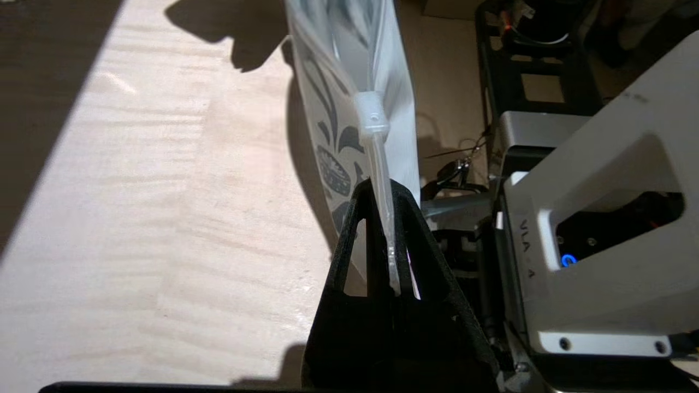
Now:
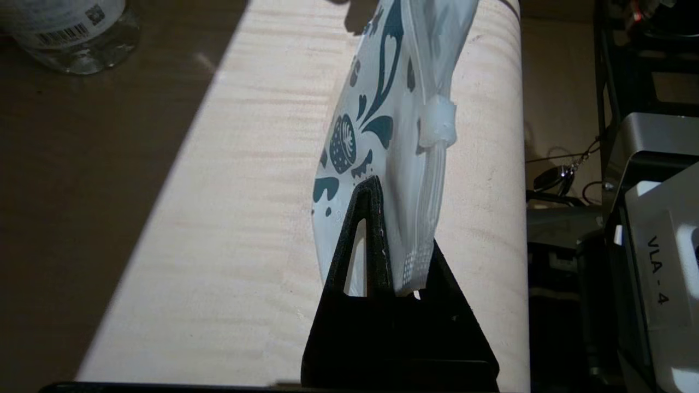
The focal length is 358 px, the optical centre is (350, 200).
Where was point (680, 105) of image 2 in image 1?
[543, 104]
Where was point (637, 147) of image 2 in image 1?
[510, 142]
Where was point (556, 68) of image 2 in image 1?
[462, 64]
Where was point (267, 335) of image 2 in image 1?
[141, 363]
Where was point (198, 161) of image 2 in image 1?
[61, 191]
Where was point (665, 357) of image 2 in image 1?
[534, 323]
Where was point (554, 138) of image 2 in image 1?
[464, 129]
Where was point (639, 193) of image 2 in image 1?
[513, 182]
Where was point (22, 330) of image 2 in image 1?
out of view
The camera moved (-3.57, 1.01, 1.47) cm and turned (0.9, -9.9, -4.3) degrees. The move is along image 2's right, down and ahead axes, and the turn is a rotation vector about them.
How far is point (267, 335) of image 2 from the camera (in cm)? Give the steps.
Same point in image 1: (141, 363)
Lens distortion: small
With the camera's turn undone = (141, 363) rotated by (-0.9, 9.9, 4.3) degrees = (205, 343)
Disparity in x = 205 - 267 = -62 px
Pixels from centre = 205 - 350 = -145 px
Depth = (focal length * move right - pixels from centre * move ahead) / disparity = (358 * (-3.57) - (-145) * 1.47) / (-62) = (-1278.06 - (-213.15)) / (-62) = -1064.91 / (-62) = 17.2 cm
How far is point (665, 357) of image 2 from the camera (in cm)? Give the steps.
Same point in image 1: (534, 323)
Lens distortion: small
With the camera's turn undone = (534, 323) rotated by (-0.9, 9.9, 4.3) degrees = (610, 361)
Disparity in x = 610 - 665 = -55 px
Pixels from centre = 610 - 350 = 260 px
Depth = (focal length * move right - pixels from centre * move ahead) / disparity = (358 * (-3.57) - 260 * 1.47) / (-55) = (-1278.06 - 382.2) / (-55) = -1660.26 / (-55) = 30.2 cm
